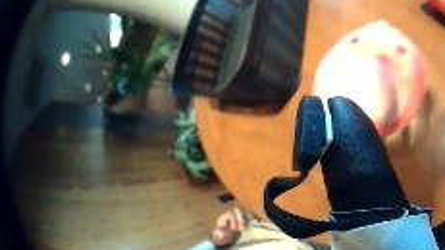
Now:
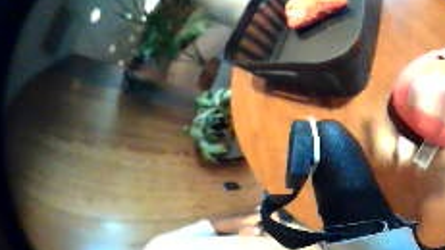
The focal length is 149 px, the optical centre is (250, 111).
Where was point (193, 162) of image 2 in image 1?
[184, 184]
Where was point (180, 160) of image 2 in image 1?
[171, 184]
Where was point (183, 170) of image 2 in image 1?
[177, 193]
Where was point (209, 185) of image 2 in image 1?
[203, 202]
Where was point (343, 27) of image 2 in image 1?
hidden
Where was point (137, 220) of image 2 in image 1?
[144, 248]
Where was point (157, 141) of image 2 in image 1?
[147, 171]
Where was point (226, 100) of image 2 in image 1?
hidden
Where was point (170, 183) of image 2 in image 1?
[167, 208]
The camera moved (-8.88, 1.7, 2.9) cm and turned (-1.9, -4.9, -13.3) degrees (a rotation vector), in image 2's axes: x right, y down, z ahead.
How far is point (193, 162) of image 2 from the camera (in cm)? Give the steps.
Same point in image 1: (184, 184)
Lens distortion: too large to triangulate
Depth ≈ 106.9 cm
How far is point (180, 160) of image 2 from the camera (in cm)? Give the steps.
Same point in image 1: (171, 184)
Lens distortion: too large to triangulate
Depth ≈ 100.7 cm
